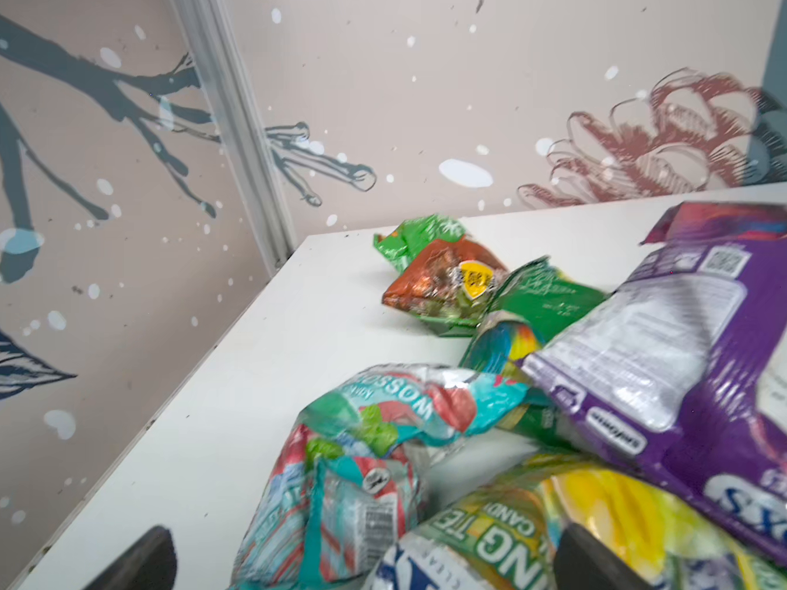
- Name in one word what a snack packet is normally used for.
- Packaging
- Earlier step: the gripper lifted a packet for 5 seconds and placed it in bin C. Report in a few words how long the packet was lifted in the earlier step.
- 5 seconds
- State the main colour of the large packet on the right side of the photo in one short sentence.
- The large packet on the right is mainly purple.
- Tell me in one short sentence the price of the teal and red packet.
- I can't tell the price of the teal and red packet from the photo.
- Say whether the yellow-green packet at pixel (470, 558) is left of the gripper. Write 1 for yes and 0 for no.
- 0
